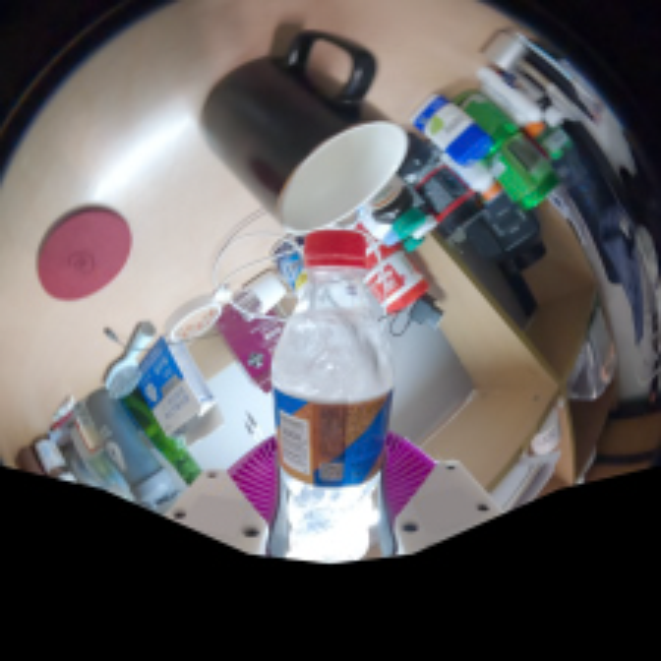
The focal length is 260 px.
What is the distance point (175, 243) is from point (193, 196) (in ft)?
0.189

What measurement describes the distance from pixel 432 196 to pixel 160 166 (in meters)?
0.385

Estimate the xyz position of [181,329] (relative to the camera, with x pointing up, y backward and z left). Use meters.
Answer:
(0.000, -0.355, 0.236)

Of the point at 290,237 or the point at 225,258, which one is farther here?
the point at 290,237

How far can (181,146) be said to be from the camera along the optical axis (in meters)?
0.118

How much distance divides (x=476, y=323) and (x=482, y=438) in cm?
21.9

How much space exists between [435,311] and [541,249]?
1.099 feet

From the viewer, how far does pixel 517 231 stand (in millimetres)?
415

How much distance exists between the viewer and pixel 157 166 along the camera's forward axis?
0.387 feet

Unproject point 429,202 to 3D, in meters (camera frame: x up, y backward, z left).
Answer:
(0.209, -0.366, -0.160)

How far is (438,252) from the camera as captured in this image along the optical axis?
0.434 metres

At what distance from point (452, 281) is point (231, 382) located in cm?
53.5

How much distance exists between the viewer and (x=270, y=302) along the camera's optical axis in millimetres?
416

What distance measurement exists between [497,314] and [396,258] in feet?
0.690

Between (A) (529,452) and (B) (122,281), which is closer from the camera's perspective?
(B) (122,281)

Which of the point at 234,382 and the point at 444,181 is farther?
the point at 234,382

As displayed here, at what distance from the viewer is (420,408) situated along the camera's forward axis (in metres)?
0.584

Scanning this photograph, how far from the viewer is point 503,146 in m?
0.219

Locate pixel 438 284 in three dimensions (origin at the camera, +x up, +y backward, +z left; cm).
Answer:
(9.1, -49.3, -21.8)

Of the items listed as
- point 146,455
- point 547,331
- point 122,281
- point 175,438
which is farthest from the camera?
point 547,331

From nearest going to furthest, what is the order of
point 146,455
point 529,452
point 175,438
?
point 529,452
point 146,455
point 175,438

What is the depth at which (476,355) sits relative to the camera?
1.629ft

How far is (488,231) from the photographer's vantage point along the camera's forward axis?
45.9 centimetres
